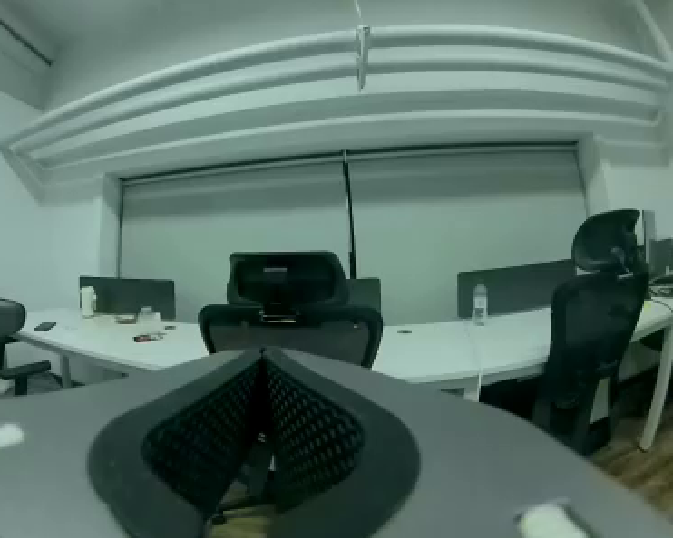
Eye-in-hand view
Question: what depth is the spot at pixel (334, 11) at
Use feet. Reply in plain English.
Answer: By my estimate, the spot at pixel (334, 11) is 4.3 feet from the camera.

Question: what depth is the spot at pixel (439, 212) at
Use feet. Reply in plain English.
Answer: By my estimate, the spot at pixel (439, 212) is 5.4 feet from the camera.

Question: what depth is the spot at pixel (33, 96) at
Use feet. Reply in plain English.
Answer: By my estimate, the spot at pixel (33, 96) is 3.9 feet from the camera.

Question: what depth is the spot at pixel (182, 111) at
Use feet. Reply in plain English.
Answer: By my estimate, the spot at pixel (182, 111) is 4.3 feet from the camera.

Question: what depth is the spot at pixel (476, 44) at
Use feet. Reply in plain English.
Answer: By my estimate, the spot at pixel (476, 44) is 3.1 feet from the camera.

